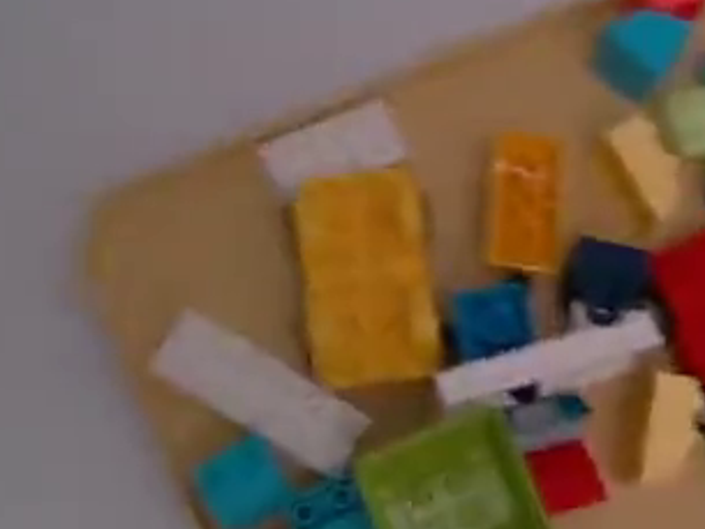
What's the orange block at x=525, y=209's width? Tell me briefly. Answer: The orange block at x=525, y=209 has a width of 4 centimetres.
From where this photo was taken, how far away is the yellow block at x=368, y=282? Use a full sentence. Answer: The distance between the lens and the yellow block at x=368, y=282 is 39 centimetres.
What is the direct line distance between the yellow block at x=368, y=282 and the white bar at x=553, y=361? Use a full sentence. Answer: distance from the yellow block at x=368, y=282 to the white bar is roughly 9 centimetres
